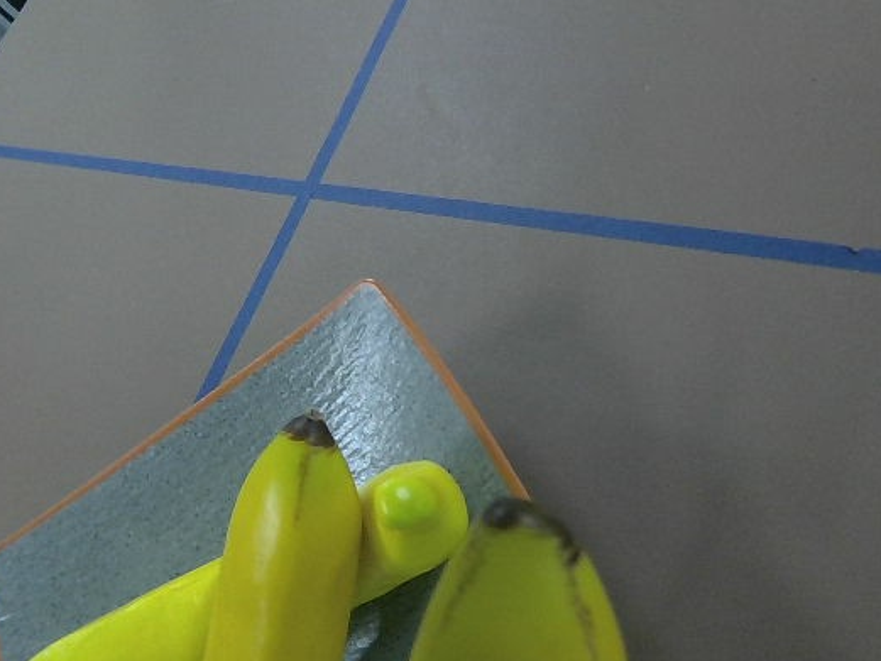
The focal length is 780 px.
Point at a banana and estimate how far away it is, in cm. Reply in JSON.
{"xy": [516, 658], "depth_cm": 12.6}
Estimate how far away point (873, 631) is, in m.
0.24
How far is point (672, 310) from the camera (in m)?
0.32
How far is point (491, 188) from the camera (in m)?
0.38
